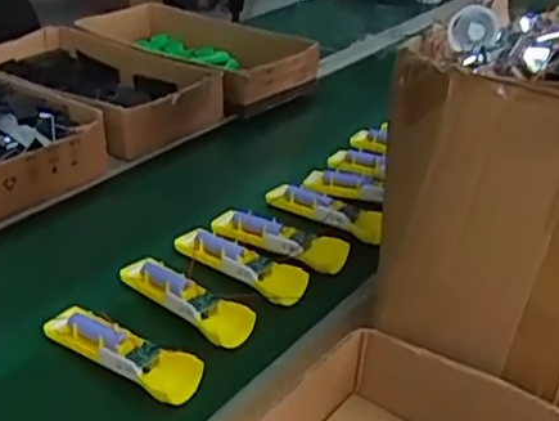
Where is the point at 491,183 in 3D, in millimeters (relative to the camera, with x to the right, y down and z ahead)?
(169, -21, 618)

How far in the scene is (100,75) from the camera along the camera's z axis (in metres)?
1.186

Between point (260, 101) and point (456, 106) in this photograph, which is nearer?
point (456, 106)

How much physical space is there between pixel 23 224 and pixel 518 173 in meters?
0.574

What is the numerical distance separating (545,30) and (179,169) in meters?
0.595

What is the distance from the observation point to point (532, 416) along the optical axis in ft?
1.783

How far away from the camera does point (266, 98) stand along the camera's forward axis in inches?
44.44

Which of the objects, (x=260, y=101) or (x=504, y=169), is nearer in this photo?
(x=504, y=169)

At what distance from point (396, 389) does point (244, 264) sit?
0.226 metres

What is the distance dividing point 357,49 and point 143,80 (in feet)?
1.455

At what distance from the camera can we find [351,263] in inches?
31.95

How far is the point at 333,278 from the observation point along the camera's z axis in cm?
79.5

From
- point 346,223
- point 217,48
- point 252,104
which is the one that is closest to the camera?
point 346,223

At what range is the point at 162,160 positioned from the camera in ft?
3.455

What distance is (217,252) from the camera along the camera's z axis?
0.797 m

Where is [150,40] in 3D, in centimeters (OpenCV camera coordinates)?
(-23.4, -30.8, 134.0)

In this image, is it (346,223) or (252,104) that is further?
(252,104)

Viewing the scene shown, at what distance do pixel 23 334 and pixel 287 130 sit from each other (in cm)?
58.2

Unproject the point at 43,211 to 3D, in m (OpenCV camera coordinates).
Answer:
(-0.294, 0.001, 0.900)

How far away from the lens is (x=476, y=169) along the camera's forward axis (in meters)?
0.610

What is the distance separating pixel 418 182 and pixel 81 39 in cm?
76.0

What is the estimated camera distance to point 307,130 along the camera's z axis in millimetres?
1175

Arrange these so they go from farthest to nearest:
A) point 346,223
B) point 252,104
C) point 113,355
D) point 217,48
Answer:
1. point 217,48
2. point 252,104
3. point 346,223
4. point 113,355
